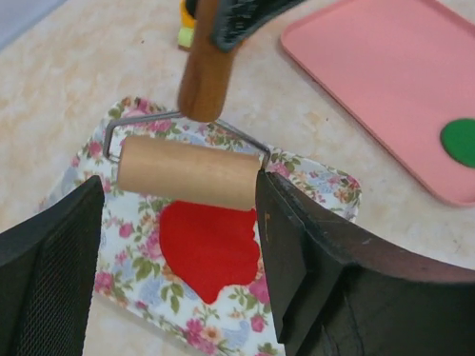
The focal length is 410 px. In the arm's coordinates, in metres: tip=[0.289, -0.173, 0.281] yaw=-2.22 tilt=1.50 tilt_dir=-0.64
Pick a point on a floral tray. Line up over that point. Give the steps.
Floral tray: at (225, 328)
Spot straight below the gripper: (216, 328)
Gap right in the image ≈ 0.008 m
Gap up in the image ≈ 0.000 m
Image right, in the arm's axes = (cos(yaw), sin(yaw)) = (cos(-2.22), sin(-2.22)) = (-0.605, -0.797)
Image up, in the arm's axes = (-sin(yaw), cos(yaw)) = (0.797, -0.605)
Move = gap right × image right + gap up × image up = 0.008 × (-0.605, -0.797) + 0.000 × (0.797, -0.605) = (-0.005, -0.006) m
Target = tip + move = (0.289, -0.173) + (-0.005, -0.006) = (0.284, -0.179) m
Distance to move = √((-0.005)² + (-0.006)²) = 0.008 m
Lined up to begin with (within 0.02 m)? 0.008 < 0.02, so yes
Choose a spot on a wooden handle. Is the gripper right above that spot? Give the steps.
Wooden handle: at (207, 69)
Spot straight below the gripper: (216, 328)
Gap right in the image ≈ 0.009 m (as if seen from straight overhead; perspective puts the point's pixel left of the landing spot)
Gap up in the image ≈ 0.084 m
Image right, in the arm's axes = (cos(yaw), sin(yaw)) = (cos(-2.22), sin(-2.22)) = (-0.605, -0.797)
Image up, in the arm's axes = (-sin(yaw), cos(yaw)) = (0.797, -0.605)
Move = gap right × image right + gap up × image up = 0.009 × (-0.605, -0.797) + 0.084 × (0.797, -0.605) = (0.062, -0.058) m
Target = tip + move = (0.289, -0.173) + (0.062, -0.058) = (0.351, -0.231) m
Distance to move = √(0.062² + (-0.058)²) = 0.085 m
Lined up (within 0.02 m)? 0.085 ≥ 0.02, so no
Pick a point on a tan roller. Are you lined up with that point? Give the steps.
Tan roller: at (200, 174)
Spot straight below the gripper: (216, 328)
Gap right in the image ≈ -0.001 m
Gap up in the image ≈ 0.063 m
Image right, in the arm's axes = (cos(yaw), sin(yaw)) = (cos(-2.22), sin(-2.22)) = (-0.605, -0.797)
Image up, in the arm's axes = (-sin(yaw), cos(yaw)) = (0.797, -0.605)
Move = gap right × image right + gap up × image up = -0.001 × (-0.605, -0.797) + 0.063 × (0.797, -0.605) = (0.051, -0.037) m
Target = tip + move = (0.289, -0.173) + (0.051, -0.037) = (0.340, -0.210) m
Distance to move = √(0.051² + (-0.037)²) = 0.063 m
Lined up (within 0.02 m)? 0.063 ≥ 0.02, so no
